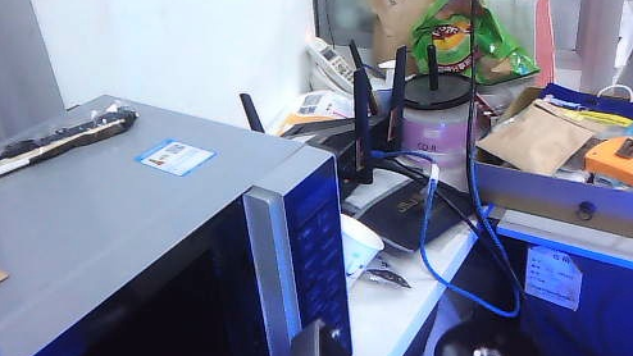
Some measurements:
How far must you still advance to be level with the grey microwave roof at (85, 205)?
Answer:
31.1 centimeters
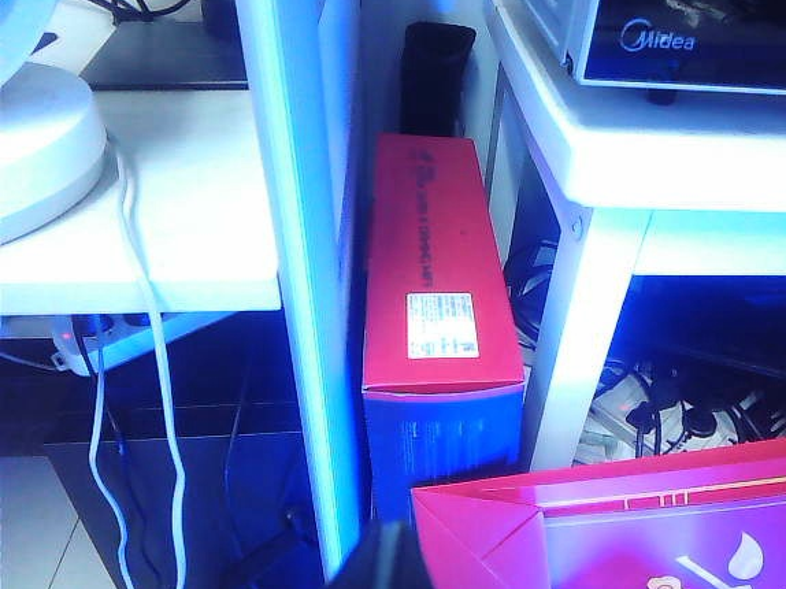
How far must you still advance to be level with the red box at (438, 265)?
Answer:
40.1 centimeters
